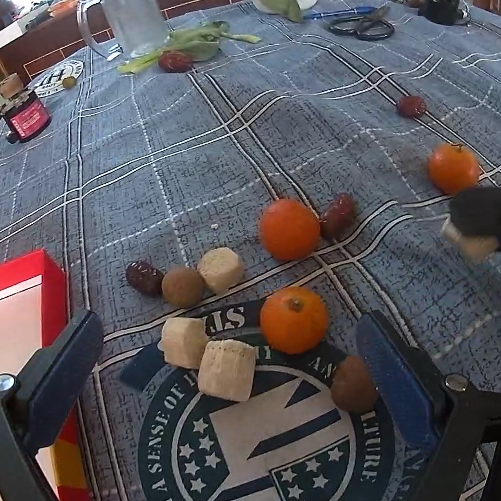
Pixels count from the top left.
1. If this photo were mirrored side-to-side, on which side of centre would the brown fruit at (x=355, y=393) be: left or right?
Left.
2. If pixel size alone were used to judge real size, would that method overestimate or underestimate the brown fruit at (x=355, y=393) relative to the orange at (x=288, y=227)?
Overestimate.
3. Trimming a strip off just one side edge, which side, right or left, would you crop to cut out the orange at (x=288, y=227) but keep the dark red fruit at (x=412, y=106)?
Left.
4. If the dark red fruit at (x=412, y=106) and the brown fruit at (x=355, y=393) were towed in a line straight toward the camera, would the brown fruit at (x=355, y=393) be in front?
Yes.
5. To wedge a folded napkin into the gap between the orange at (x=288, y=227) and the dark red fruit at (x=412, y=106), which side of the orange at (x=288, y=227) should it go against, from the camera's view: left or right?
Right.
